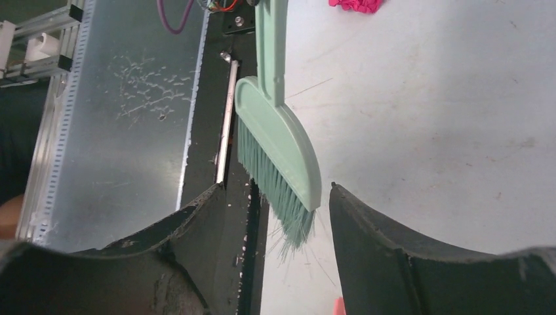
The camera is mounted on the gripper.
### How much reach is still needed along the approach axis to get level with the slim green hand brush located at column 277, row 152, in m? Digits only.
0.046

